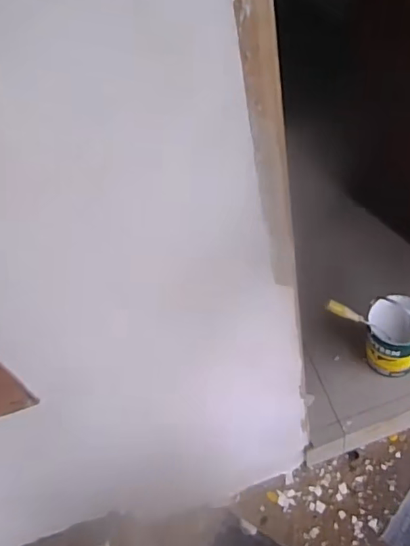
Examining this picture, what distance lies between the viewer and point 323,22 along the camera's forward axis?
1.361 m

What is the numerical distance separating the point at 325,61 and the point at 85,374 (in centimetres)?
106.9

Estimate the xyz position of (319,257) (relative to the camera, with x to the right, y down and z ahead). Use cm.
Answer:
(38.1, -5.2, 165.7)

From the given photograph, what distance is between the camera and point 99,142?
1208 mm

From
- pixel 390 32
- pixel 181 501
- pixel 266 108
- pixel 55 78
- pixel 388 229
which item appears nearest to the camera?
pixel 266 108

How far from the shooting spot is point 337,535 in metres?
1.367

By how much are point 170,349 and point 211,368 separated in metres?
0.136

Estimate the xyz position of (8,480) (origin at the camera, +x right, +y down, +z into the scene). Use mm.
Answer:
(-490, 528, 1387)

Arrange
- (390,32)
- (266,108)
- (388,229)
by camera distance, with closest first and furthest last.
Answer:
(266,108), (390,32), (388,229)

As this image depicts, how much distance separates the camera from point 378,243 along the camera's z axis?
157.5 centimetres

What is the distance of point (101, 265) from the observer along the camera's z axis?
1335mm

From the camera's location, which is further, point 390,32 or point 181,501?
point 181,501

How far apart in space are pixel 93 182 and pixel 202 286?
40.1cm

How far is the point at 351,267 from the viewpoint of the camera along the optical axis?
5.331 ft

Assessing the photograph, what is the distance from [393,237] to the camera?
1.557m

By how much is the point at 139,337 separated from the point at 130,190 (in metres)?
0.390

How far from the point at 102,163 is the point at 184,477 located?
862 millimetres

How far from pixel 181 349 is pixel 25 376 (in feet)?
1.286

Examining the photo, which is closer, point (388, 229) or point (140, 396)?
point (140, 396)

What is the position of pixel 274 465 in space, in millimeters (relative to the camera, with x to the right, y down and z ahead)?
(209, 572, 1497)

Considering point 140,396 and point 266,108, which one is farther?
point 140,396

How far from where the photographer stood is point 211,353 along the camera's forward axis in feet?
4.826

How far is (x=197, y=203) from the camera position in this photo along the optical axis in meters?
1.356
